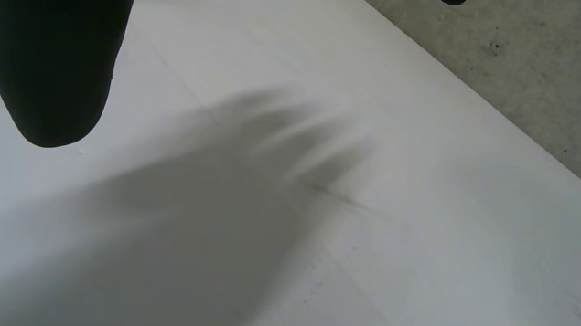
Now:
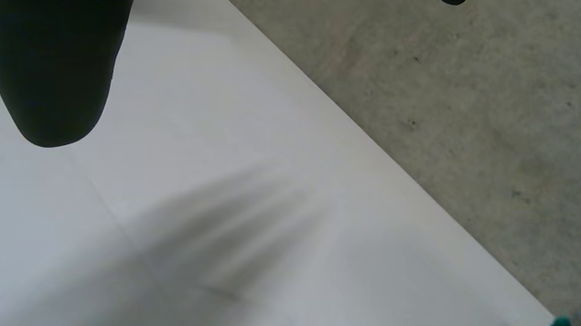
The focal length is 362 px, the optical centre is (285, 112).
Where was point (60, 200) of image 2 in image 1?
[148, 90]
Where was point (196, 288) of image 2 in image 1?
[303, 187]
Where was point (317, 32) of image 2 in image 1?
out of view
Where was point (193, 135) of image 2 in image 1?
[271, 44]
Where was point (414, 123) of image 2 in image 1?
[497, 47]
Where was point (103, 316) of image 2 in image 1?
[214, 205]
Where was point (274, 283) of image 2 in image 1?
[383, 191]
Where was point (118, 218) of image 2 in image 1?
[210, 113]
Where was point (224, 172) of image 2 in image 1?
[309, 81]
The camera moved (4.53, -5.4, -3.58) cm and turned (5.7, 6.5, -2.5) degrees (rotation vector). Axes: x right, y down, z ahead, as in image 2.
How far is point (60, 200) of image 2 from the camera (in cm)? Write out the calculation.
Match in image 1: (148, 90)
Lens distortion: small
With the camera's turn undone = (148, 90) rotated by (-5.7, -6.5, 2.5) degrees = (99, 119)
Parallax in y = 119 − 200 = -81 px
Pixels from centre = 119 − 112 = 7 px
Depth = (focal length × move down − pixels from centre × move ahead) ÷ parallax = (362 × (-5.4) − 7 × (-3.58)) ÷ (-81) = (-1954.8 − (-25.06)) ÷ (-81) = -1929.74 ÷ (-81) = 23.8 cm
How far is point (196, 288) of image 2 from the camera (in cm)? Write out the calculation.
Match in image 1: (303, 187)
Lens distortion: small
With the camera's turn undone = (303, 187) rotated by (-5.7, -6.5, 2.5) degrees = (258, 225)
Parallax in y = 225 − 288 = -63 px
Pixels from centre = 225 − 112 = 113 px
Depth = (focal length × move down − pixels from centre × move ahead) ÷ parallax = (362 × (-5.4) − 113 × (-3.58)) ÷ (-63) = (-1954.8 − (-404.54)) ÷ (-63) = -1550.26 ÷ (-63) = 24.6 cm
